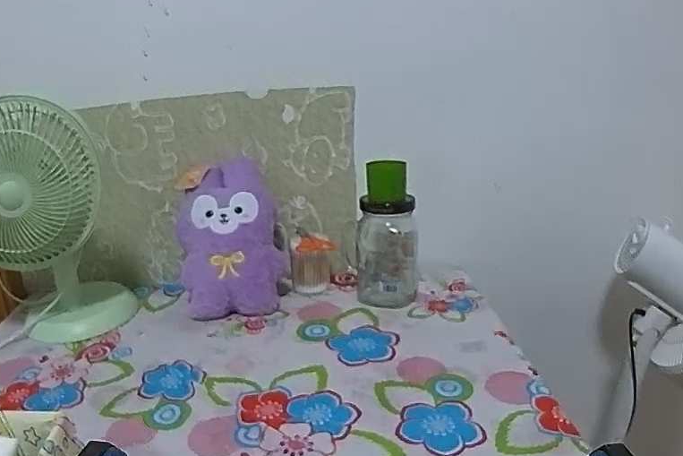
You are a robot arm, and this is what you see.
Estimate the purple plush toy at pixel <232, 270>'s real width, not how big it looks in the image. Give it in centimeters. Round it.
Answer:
I'd say 13 cm.
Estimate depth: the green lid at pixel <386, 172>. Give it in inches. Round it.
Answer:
Maybe 26 in.
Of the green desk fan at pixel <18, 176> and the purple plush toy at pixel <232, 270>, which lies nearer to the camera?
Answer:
That would be the green desk fan.
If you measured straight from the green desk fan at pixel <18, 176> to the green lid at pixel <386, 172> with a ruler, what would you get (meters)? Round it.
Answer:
My estimate is 0.44 m.
